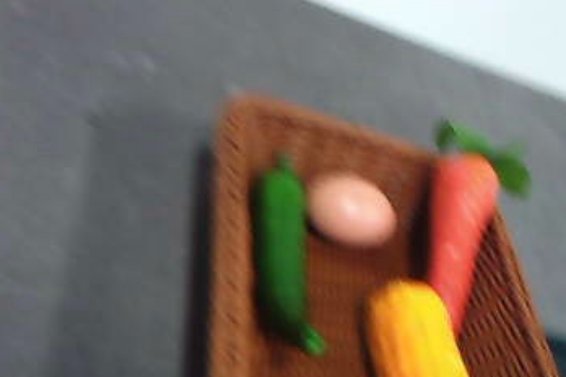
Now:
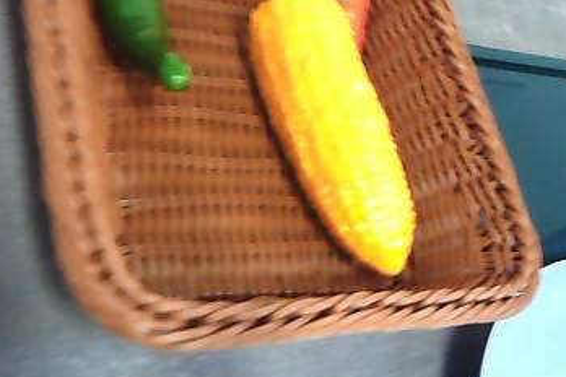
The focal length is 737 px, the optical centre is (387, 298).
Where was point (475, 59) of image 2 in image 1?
[553, 348]
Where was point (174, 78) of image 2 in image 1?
[311, 346]
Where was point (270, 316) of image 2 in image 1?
out of view
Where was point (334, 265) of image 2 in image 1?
out of view
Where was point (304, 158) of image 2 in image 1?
out of view
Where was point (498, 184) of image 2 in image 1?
out of view
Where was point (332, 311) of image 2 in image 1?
out of view
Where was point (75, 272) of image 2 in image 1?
out of view
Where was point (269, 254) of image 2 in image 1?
out of view
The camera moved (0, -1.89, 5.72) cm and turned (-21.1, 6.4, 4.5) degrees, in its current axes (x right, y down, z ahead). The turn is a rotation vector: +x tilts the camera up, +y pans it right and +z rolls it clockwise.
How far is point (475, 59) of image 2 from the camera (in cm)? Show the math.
In image 1: (553, 348)
Lens distortion: small
Without the rotation = (553, 348) rotated by (21.1, -6.4, -4.5) degrees = (466, 61)
Disparity in x = 466 - 475 = -9 px, too small to triangulate
Depth by eye ≈ 46.3 cm
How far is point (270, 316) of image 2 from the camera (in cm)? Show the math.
In image 1: out of view, so can't triangulate
Depth by eye ≈ 25.0 cm
